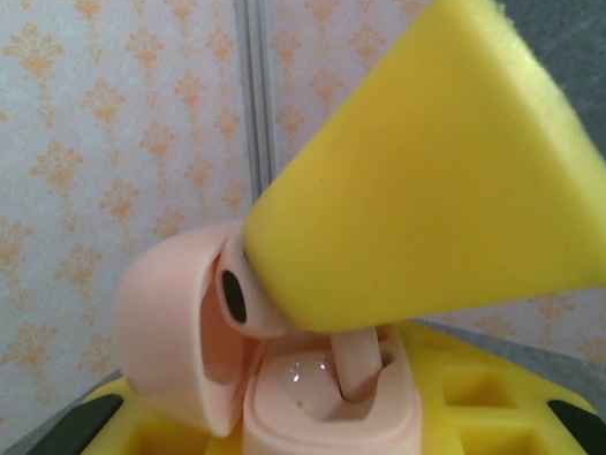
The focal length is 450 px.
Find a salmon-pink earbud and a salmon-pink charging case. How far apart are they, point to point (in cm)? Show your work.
Salmon-pink earbud: at (241, 300), depth ≈ 6.0 cm
Salmon-pink charging case: at (332, 414), depth ≈ 6.1 cm
Offset in the image plane ≈ 2.0 cm
Depth offset = 6.1 - 6.0 = 0.1 cm
Total distance = sqrt(offset in the image plane^2 + depth offset^2) = sqrt(2.0^2 + 0.1^2) = 2.0 cm
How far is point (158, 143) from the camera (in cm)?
62.4
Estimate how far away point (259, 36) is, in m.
0.738
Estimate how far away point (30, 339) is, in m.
0.494
